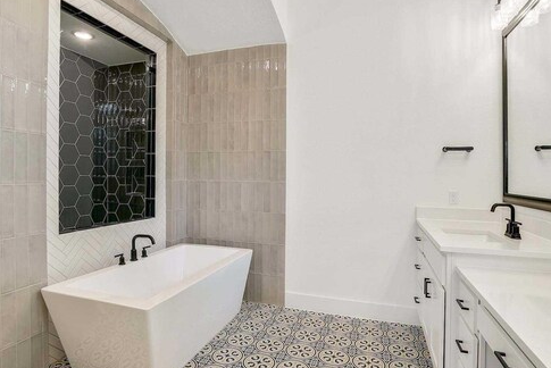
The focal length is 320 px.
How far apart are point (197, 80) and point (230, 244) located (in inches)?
65.6

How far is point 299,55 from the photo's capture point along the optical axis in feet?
9.73

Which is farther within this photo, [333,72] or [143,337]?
[333,72]

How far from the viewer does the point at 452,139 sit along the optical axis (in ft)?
8.40

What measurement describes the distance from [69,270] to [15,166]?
2.50ft

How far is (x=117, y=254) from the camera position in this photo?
8.19 feet

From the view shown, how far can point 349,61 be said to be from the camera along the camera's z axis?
282cm

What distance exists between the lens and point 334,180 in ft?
9.36

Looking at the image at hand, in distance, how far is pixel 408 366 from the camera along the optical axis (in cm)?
198

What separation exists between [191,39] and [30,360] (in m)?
2.78

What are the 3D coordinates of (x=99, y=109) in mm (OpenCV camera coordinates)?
(-1308, -546, 2398)

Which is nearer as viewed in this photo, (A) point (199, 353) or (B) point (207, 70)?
(A) point (199, 353)

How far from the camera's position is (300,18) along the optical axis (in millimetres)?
2978

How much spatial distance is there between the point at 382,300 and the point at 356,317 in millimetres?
268

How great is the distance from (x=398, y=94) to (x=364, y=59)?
420 mm

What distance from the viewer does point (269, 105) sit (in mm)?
3007

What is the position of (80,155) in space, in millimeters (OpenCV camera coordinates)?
(-1350, -195, 2212)

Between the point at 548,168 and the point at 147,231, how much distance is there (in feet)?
9.51

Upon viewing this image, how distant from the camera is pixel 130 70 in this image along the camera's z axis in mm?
2690

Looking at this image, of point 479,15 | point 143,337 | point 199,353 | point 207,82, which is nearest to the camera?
point 143,337

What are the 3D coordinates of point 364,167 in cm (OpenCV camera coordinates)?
(75, -13, 277)

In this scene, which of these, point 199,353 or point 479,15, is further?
point 479,15

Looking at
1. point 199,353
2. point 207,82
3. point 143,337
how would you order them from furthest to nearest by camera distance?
point 207,82 > point 199,353 > point 143,337
